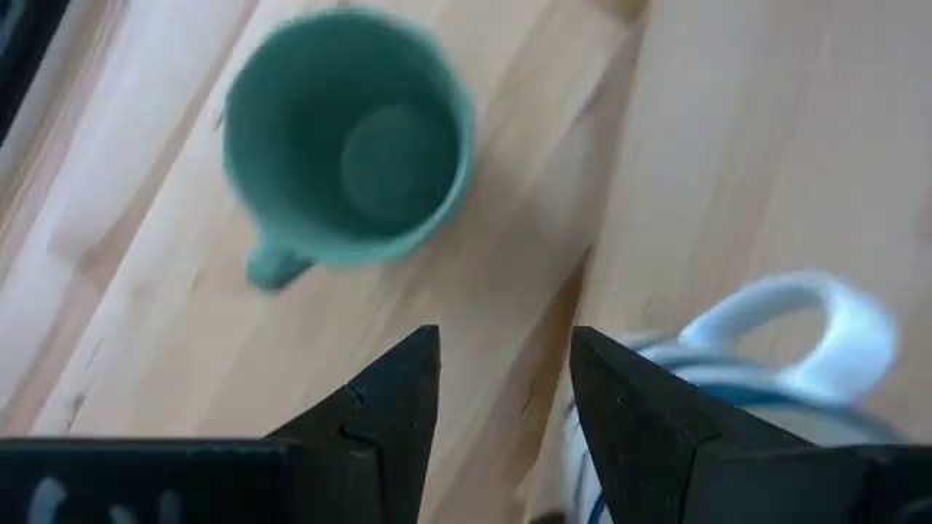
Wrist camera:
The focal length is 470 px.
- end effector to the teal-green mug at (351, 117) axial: 6.0 inches
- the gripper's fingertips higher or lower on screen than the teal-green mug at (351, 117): lower
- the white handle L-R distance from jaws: right 2.8 inches
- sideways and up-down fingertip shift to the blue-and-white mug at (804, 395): right 2.6 inches, down 0.3 inches
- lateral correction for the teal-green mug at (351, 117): left
